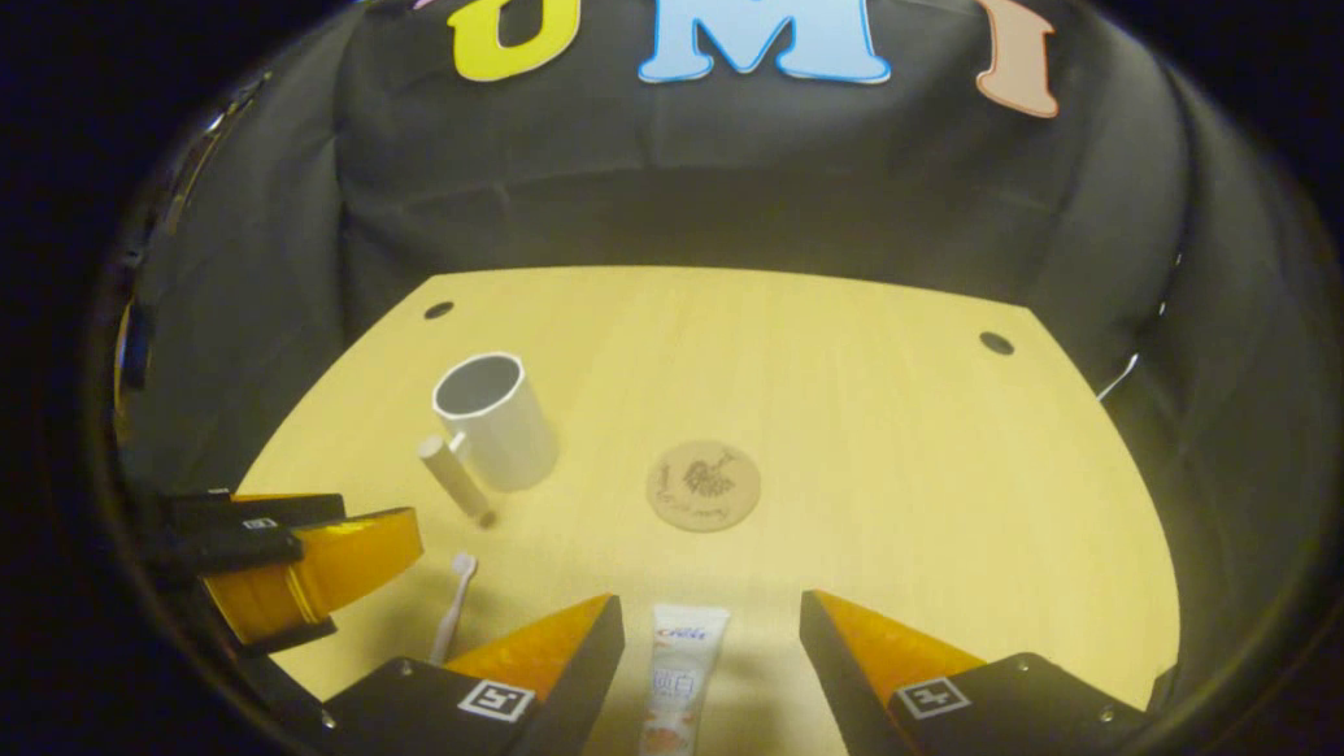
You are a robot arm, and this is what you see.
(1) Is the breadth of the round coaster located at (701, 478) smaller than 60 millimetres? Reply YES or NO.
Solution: NO
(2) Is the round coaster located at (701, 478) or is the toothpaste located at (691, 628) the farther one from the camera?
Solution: the round coaster
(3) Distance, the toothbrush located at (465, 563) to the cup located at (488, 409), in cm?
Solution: 14.1 centimetres
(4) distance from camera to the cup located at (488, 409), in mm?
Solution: 253 millimetres
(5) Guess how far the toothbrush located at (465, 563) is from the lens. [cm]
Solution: 26.1 centimetres
